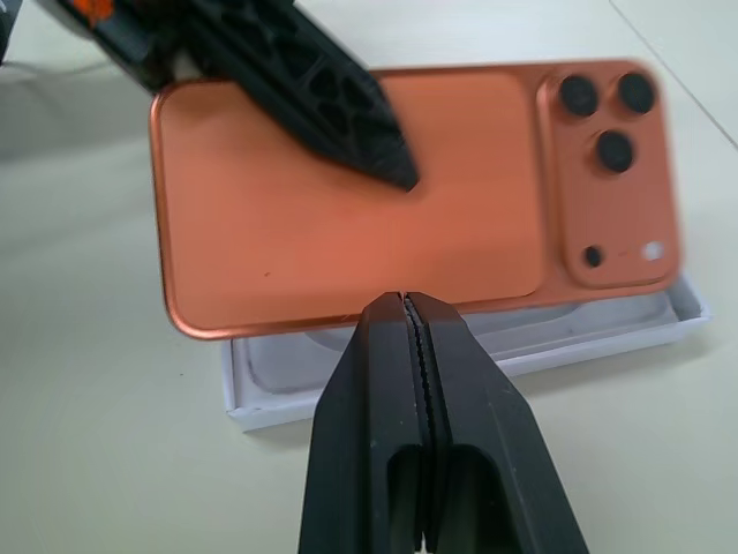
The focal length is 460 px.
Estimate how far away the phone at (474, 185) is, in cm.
13.5
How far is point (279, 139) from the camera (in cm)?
12.2
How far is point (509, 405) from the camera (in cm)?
6.4
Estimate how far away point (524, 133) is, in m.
0.132
